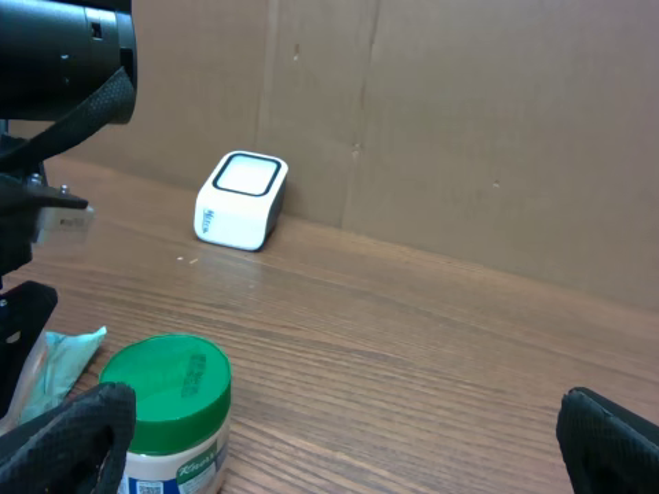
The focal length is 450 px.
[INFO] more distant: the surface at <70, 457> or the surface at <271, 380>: the surface at <271, 380>
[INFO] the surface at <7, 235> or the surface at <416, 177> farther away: the surface at <416, 177>
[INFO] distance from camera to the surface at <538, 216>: 23 inches
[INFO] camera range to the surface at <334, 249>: 23 inches
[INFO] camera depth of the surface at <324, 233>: 25 inches
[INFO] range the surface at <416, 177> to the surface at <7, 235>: 19 inches
